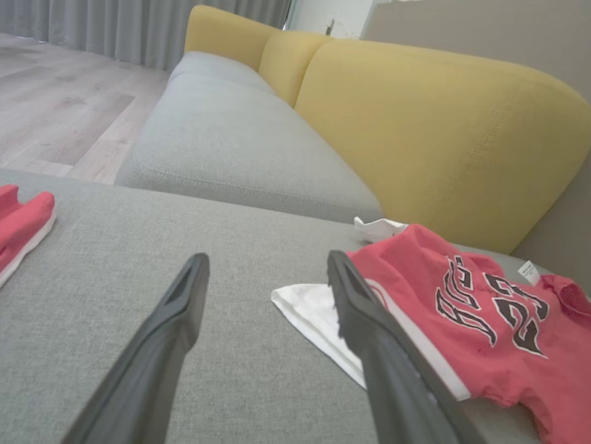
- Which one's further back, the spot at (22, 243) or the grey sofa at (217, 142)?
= grey sofa at (217, 142)
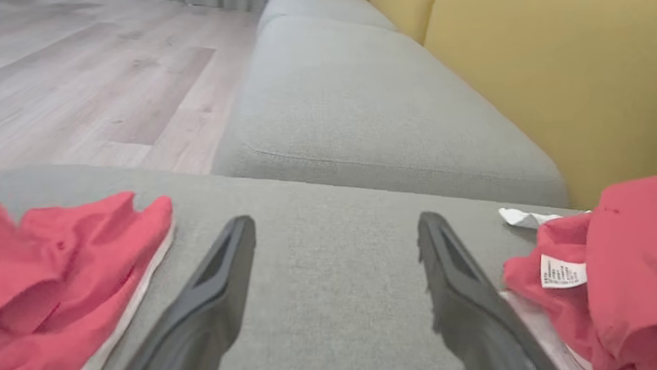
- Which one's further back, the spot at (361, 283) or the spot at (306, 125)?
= spot at (306, 125)
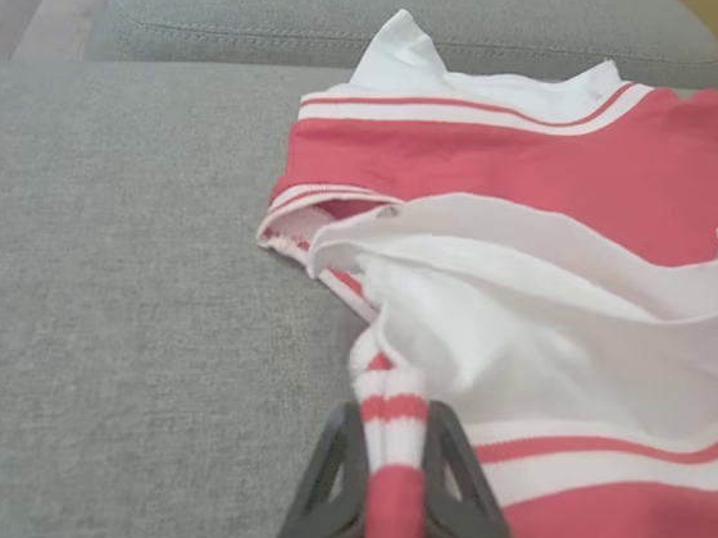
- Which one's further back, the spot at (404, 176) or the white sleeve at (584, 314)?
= spot at (404, 176)
